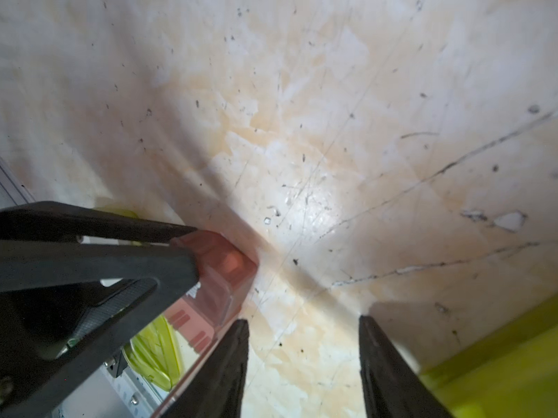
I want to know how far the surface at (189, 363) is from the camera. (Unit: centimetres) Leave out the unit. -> 19.2
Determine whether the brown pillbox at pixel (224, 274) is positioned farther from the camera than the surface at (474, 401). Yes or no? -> yes
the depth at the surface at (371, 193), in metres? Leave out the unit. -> 0.083
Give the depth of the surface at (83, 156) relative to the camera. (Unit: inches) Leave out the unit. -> 7.6
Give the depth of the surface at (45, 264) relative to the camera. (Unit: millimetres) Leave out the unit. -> 85
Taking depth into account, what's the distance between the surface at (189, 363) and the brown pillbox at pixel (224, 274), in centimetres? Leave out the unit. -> 12.5
